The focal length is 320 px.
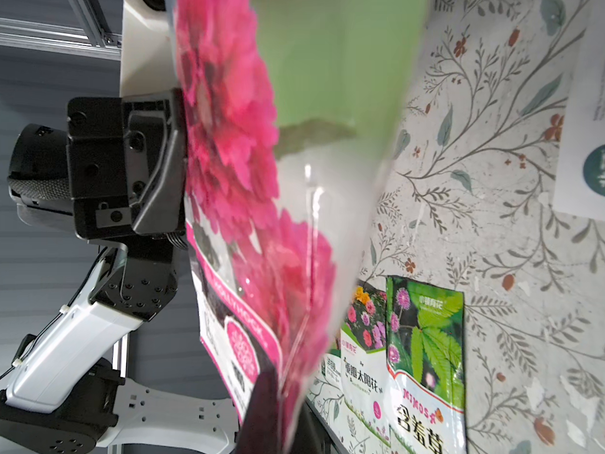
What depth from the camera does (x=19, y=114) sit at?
0.700m

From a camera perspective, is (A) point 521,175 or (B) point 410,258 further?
(B) point 410,258

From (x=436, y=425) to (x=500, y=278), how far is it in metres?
0.139

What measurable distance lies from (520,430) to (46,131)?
0.361m

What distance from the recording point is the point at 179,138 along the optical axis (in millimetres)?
117

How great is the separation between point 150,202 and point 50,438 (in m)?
0.359

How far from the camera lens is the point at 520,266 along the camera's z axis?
0.220m

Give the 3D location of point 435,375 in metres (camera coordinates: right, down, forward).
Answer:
(0.111, 0.116, 0.293)

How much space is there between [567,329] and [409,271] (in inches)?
5.62

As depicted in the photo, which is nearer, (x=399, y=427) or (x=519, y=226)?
(x=519, y=226)

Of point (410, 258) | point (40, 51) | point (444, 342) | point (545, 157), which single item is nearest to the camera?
point (545, 157)

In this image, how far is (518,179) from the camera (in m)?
0.220

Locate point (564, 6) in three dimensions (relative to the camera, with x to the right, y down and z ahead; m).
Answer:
(0.150, -0.119, 0.190)

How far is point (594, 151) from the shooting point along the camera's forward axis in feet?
0.586

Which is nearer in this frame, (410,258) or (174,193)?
(174,193)

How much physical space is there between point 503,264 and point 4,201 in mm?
941

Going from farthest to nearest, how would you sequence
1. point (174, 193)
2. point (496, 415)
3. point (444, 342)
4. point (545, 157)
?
point (444, 342) → point (496, 415) → point (545, 157) → point (174, 193)

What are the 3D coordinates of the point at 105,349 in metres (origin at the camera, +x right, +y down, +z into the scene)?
(-0.190, 0.109, 0.305)

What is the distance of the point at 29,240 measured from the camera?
707 mm

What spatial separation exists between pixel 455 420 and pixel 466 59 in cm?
26.3

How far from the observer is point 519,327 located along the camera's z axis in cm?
22.3

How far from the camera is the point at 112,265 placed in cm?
26.2

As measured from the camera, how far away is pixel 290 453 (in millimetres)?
71
